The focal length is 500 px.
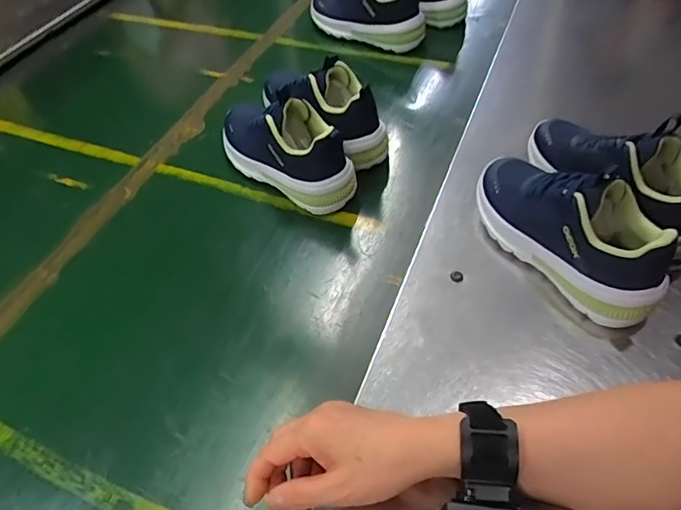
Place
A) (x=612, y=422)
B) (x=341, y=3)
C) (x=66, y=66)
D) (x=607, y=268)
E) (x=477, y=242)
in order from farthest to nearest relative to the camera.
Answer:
1. (x=66, y=66)
2. (x=341, y=3)
3. (x=477, y=242)
4. (x=607, y=268)
5. (x=612, y=422)

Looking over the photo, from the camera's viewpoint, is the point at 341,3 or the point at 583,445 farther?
the point at 341,3

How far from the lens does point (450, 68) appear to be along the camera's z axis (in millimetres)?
789

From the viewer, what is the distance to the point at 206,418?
0.45 meters

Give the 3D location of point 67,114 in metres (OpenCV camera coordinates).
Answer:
(-0.558, -0.289, 1.043)

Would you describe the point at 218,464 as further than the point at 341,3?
No

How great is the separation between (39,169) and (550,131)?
64.2cm

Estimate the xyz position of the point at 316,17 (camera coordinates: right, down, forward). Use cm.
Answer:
(-3.9, -38.9, 82.9)

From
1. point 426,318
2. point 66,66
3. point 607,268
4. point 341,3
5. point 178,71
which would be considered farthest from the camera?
point 178,71

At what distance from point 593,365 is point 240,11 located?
1336 mm

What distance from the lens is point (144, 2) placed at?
1165mm

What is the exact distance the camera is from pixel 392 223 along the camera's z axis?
573 millimetres

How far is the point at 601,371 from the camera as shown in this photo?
0.41 metres

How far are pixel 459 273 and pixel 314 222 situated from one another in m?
0.19

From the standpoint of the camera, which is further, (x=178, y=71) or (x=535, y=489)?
(x=178, y=71)

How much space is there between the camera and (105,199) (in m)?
0.64

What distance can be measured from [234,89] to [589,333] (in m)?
0.58

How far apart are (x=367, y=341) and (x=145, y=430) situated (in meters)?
0.21

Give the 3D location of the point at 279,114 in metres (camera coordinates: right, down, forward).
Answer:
(-0.066, -0.154, 0.551)

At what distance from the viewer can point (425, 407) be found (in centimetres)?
41.7

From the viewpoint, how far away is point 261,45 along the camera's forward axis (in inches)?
32.34

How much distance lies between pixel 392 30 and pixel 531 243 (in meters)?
0.47

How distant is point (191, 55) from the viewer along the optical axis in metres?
1.23
